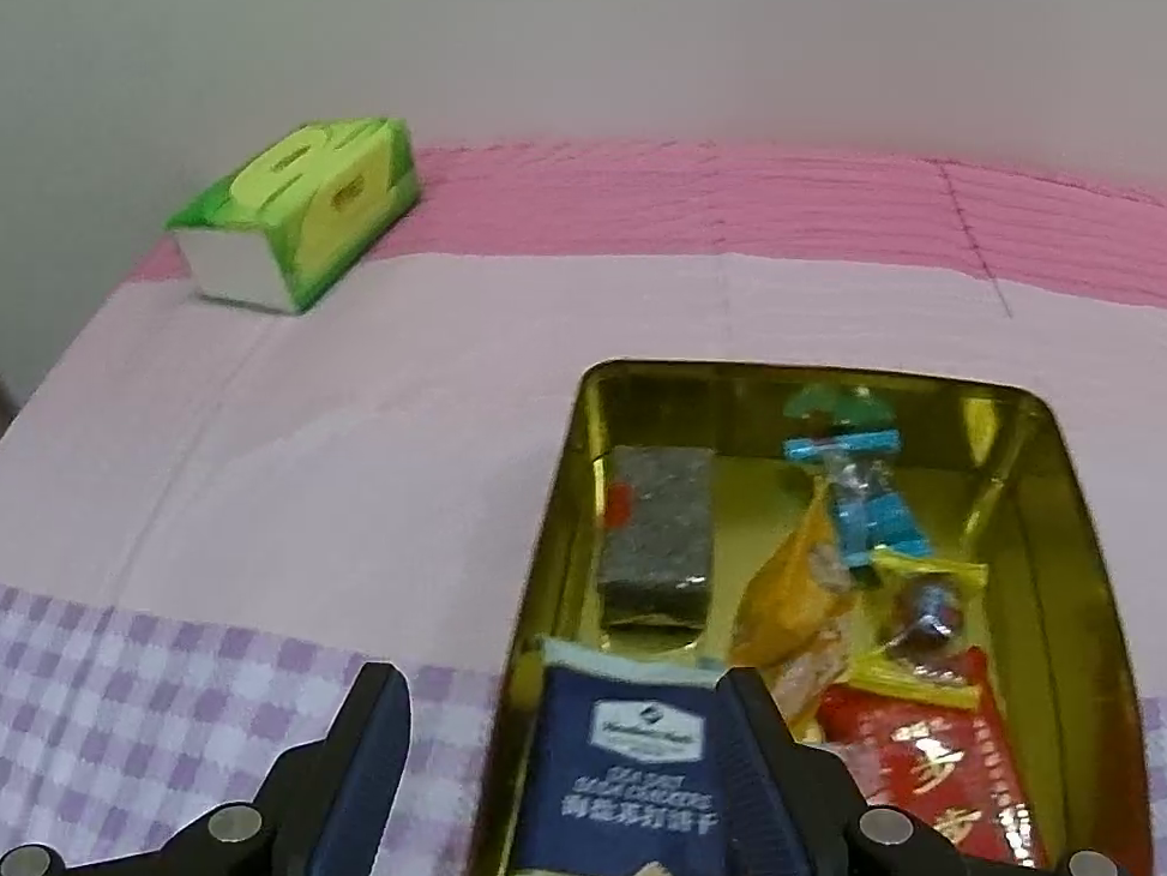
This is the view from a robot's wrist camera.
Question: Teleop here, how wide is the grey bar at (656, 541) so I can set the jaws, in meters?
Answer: 0.036 m.

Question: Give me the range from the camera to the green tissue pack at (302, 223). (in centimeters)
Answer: 37.3 cm.

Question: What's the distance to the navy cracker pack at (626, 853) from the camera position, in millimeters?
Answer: 165 mm.

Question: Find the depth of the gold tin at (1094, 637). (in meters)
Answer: 0.181 m.

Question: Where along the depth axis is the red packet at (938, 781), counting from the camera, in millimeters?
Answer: 185 mm.

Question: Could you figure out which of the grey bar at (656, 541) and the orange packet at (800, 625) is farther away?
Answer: The grey bar.

